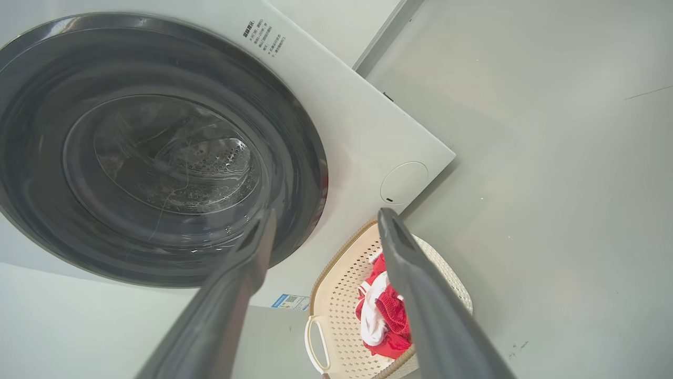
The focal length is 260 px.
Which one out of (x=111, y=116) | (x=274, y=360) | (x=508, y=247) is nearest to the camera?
(x=111, y=116)

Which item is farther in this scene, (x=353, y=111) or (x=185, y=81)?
(x=353, y=111)

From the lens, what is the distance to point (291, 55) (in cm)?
35.5

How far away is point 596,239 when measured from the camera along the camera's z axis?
339 mm

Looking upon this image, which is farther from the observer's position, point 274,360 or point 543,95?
point 274,360

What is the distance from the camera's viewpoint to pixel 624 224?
1.054ft

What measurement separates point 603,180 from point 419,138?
277mm

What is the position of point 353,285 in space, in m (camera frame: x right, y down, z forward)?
(0.035, 0.170, 0.588)

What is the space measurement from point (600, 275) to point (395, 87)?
75.5cm

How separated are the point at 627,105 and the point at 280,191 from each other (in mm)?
555

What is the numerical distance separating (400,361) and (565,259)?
0.908ft

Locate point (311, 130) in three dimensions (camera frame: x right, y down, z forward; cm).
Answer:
(-4.1, -12.5, 40.0)

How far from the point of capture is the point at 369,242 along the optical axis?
20.66 inches

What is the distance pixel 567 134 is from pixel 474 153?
0.156 metres

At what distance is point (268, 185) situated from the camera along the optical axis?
1.549 ft

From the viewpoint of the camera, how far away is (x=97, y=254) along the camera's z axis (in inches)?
17.44

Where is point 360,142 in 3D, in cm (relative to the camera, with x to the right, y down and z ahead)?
(4.0, -12.1, 46.2)

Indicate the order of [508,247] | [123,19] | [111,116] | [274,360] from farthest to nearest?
[274,360] → [508,247] → [111,116] → [123,19]

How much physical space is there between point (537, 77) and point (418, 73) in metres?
0.373

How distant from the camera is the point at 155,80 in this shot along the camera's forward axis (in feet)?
1.057

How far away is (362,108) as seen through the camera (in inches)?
16.75

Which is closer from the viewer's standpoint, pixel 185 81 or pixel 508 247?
pixel 185 81

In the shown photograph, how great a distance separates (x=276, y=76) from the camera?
1.149 feet
